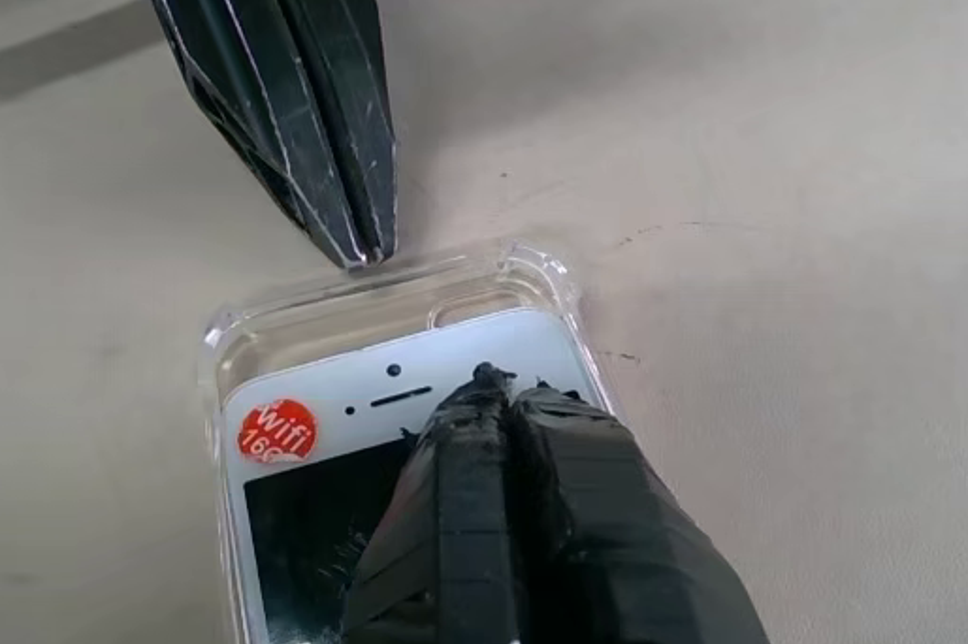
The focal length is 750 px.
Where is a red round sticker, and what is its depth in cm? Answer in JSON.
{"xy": [277, 432], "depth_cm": 10.0}
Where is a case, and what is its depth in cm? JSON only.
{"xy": [328, 319], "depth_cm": 11.6}
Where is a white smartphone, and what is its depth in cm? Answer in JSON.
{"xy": [319, 450], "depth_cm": 10.0}
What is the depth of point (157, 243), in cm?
11.9
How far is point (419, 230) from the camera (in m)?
0.121
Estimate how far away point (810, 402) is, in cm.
10.9
